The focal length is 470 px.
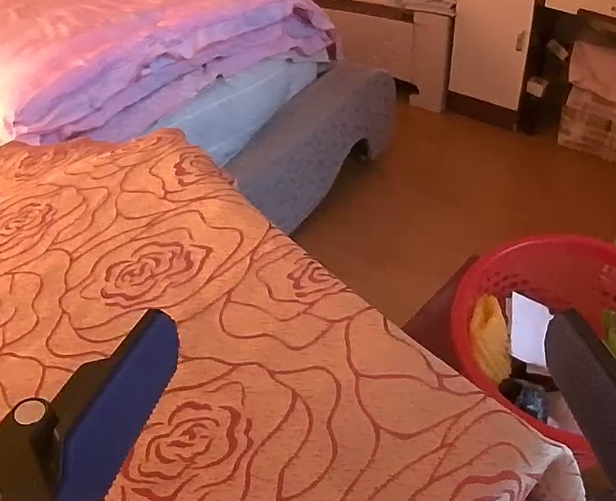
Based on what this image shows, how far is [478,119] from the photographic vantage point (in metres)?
1.614

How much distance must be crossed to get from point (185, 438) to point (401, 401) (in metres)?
0.111

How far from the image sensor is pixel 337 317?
0.896 feet

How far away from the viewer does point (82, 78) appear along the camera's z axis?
2.427ft

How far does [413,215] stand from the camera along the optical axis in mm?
1259

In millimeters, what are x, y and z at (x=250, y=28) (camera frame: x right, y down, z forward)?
(-142, -502, 987)

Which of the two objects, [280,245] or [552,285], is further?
[552,285]

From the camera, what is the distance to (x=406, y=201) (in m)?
1.303

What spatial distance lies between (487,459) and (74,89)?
826 millimetres

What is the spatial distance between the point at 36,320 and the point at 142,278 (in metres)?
0.083

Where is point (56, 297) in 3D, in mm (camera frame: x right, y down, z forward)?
(-174, 37, 291)

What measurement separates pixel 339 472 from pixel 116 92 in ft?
2.625

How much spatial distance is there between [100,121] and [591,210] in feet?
4.258

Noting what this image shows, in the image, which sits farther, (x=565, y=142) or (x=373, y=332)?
(x=565, y=142)

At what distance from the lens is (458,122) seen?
5.290 feet

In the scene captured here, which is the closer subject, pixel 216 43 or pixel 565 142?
pixel 216 43

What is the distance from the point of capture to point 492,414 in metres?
0.218

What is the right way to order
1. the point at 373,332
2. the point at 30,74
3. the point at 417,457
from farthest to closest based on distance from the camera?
the point at 30,74, the point at 373,332, the point at 417,457

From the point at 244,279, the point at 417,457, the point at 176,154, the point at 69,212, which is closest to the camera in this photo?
the point at 417,457

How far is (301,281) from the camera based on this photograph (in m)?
0.296

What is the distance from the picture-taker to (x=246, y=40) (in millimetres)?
992

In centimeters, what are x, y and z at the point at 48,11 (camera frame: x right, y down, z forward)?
(-79.3, -66.1, 109.9)

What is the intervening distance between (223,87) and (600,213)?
110.1 centimetres
